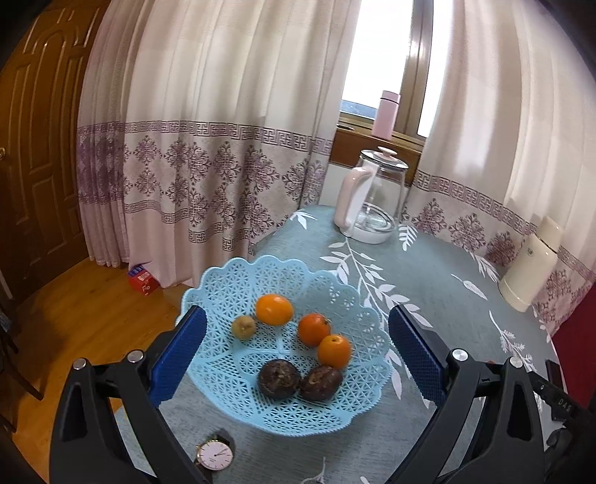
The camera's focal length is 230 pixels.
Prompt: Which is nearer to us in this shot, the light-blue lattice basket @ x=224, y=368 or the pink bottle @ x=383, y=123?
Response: light-blue lattice basket

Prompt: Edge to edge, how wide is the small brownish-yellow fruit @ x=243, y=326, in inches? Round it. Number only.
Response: 1

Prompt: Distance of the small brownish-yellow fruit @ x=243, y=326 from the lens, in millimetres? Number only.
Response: 228

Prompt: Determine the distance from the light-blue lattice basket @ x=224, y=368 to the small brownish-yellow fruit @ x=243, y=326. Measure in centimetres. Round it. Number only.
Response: 5

